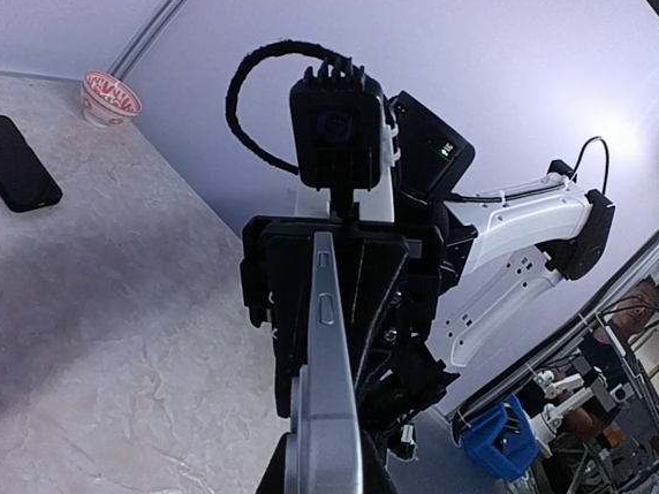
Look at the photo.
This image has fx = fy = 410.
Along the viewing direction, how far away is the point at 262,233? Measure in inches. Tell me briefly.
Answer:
About 7.8 inches.
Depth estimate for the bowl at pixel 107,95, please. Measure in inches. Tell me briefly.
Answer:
Looks like 21.9 inches.
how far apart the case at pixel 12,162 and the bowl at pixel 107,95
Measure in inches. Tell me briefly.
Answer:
Just about 10.5 inches.
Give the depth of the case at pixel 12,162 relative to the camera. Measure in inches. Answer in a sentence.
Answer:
It's about 13.3 inches away.
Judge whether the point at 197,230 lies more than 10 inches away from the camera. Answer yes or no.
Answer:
Yes.
